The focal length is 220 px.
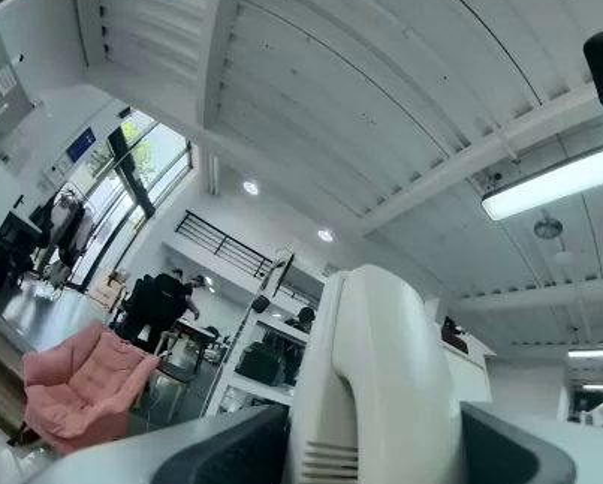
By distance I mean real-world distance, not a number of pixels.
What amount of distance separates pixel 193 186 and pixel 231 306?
3946 mm

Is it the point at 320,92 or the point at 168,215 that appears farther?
the point at 168,215

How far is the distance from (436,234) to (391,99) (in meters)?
1.382

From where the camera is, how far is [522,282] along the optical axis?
5.644ft

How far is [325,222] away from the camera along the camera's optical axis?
8.070 feet

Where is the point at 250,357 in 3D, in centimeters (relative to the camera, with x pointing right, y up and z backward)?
(-38.0, -75.9, -144.0)

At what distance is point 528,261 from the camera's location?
1506mm

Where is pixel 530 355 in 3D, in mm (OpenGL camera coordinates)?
(4064, -1928, -2329)

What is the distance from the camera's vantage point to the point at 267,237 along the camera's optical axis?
8.113 meters

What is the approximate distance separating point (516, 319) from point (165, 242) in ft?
29.378

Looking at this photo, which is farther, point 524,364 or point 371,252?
point 524,364

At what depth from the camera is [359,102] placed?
150.7cm

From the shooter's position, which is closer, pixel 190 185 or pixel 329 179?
pixel 329 179

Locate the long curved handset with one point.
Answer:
[380,460]

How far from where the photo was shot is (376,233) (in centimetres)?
248.1

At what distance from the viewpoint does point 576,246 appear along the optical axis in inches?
40.90

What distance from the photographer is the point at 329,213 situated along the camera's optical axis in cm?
236.0

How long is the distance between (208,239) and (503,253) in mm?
7791
